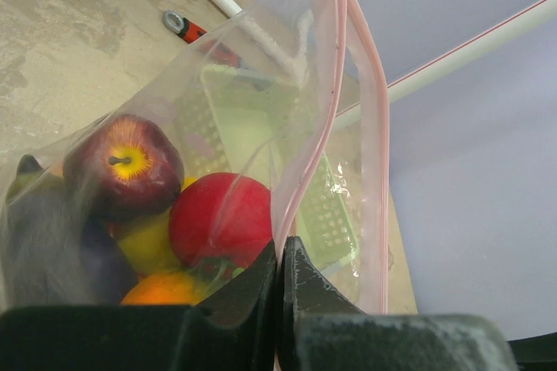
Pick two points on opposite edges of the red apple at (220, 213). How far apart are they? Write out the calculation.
Real span: about 5.6 cm
Endpoints: (219, 258), (222, 172)
Span in the image = sqrt((222 - 219)^2 + (258 - 172)^2) = 86 px
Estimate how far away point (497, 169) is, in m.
0.813
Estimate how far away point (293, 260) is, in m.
0.111
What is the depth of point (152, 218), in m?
0.218
